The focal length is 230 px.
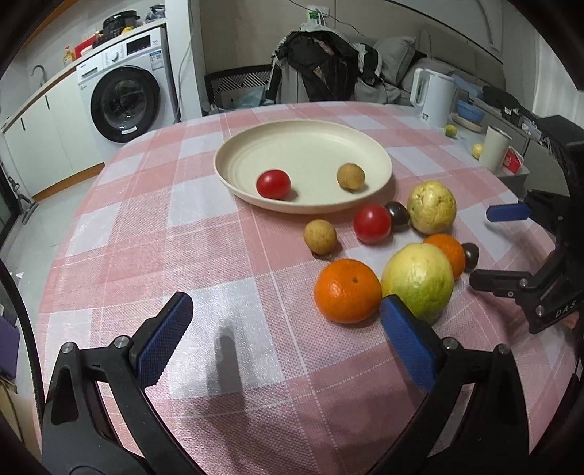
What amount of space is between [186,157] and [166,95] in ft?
4.20

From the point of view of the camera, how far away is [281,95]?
1.45 metres

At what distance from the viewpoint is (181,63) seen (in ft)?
3.43

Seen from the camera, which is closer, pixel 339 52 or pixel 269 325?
pixel 269 325

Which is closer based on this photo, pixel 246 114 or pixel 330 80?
pixel 246 114

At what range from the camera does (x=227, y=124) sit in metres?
0.45

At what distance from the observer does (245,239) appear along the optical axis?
8.77 inches

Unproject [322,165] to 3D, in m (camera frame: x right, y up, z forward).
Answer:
(0.050, 0.090, 0.305)

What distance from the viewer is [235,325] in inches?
6.36

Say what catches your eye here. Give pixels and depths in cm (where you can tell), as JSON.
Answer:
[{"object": "pink-and-white checked cloth", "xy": [190, 227], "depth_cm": 23.7}, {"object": "cup", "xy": [495, 148]}, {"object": "white kettle", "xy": [433, 95], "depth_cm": 73.8}, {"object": "washing machine", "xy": [126, 84], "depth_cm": 100.3}, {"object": "cream plate", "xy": [303, 128], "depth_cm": 37.1}]

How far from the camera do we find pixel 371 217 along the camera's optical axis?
0.20 meters

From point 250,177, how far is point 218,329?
0.20 metres

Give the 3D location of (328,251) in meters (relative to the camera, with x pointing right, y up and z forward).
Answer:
(0.037, -0.019, 0.196)

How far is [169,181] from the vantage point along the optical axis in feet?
1.00

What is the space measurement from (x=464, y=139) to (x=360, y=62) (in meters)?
0.86

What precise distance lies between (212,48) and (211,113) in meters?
0.64

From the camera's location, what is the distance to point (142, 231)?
233 mm

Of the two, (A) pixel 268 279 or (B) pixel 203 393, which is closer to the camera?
(B) pixel 203 393
